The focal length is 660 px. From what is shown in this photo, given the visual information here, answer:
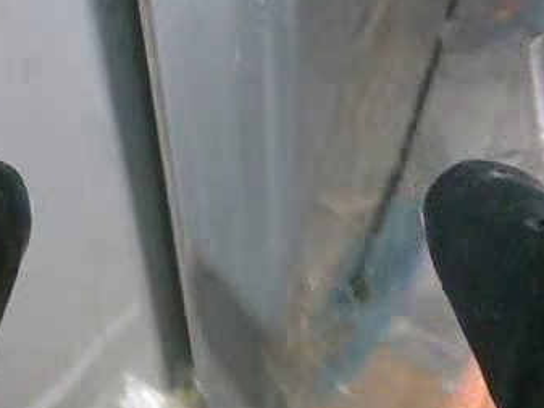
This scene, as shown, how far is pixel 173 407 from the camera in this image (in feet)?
0.862

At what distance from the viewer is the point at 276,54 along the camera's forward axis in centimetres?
13.6

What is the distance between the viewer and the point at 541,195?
0.287ft

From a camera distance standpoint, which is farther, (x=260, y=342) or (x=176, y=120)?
(x=260, y=342)

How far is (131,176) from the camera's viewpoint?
0.185 meters

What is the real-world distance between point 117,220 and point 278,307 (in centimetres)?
5.7

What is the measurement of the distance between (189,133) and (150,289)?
0.254ft

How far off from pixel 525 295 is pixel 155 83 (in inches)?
4.02

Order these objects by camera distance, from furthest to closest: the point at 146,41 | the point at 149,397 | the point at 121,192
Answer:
1. the point at 149,397
2. the point at 121,192
3. the point at 146,41

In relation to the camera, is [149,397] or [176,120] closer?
[176,120]

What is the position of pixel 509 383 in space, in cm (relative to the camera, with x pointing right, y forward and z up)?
(2.8, 8.5, -2.1)

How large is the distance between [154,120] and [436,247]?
0.096 m

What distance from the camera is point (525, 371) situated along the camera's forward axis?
0.082 metres

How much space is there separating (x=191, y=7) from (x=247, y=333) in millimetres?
107

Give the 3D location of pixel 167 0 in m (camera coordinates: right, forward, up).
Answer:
(-0.022, 0.134, 0.043)

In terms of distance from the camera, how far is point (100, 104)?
17.1 centimetres

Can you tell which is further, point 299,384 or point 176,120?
point 299,384

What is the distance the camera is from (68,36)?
0.163 m

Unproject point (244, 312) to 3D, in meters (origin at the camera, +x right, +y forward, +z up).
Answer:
(-0.009, 0.196, -0.032)

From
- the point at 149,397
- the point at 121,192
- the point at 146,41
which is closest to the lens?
the point at 146,41

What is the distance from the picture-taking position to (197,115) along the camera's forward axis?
15.2cm

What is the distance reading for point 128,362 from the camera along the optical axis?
0.852 feet

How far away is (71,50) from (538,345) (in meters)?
0.133
